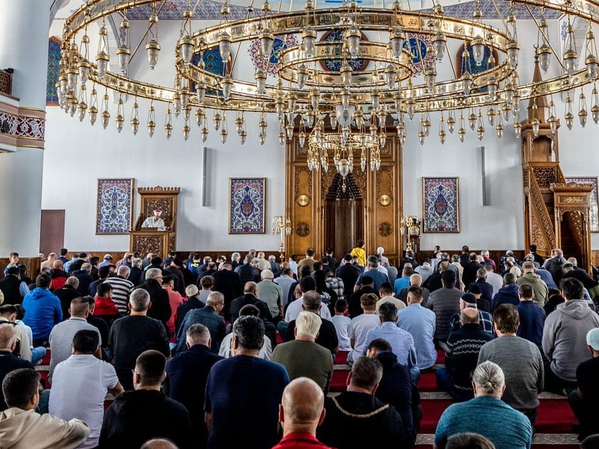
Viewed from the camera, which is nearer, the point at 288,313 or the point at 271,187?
the point at 288,313

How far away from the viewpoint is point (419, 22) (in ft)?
17.3

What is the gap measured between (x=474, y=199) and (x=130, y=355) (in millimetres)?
10905

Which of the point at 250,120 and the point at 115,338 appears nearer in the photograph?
the point at 115,338

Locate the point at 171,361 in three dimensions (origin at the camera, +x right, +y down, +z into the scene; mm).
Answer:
(-706, 762, 3281)

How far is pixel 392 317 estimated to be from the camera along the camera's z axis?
4088 mm

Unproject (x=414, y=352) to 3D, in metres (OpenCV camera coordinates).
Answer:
(0.78, 0.87, 3.96)

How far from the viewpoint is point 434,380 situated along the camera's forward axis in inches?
200

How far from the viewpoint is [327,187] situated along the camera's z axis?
13.6m

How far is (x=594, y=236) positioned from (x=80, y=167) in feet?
38.6

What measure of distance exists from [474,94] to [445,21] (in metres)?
2.31

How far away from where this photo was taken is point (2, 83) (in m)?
9.38

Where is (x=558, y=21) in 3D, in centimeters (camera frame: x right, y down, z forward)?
(598, -466, 1392)

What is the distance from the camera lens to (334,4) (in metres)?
13.7

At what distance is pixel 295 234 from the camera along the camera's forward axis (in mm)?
13627

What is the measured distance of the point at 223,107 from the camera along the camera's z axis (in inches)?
271

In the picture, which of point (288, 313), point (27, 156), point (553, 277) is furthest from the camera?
point (27, 156)

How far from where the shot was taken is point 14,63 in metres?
9.73

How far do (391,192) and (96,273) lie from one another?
758 cm

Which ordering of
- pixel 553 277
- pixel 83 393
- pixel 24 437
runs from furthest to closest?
pixel 553 277, pixel 83 393, pixel 24 437

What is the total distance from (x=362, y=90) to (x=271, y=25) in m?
3.16

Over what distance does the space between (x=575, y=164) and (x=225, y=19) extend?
11.0 metres

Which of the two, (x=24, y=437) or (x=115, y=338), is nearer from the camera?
(x=24, y=437)
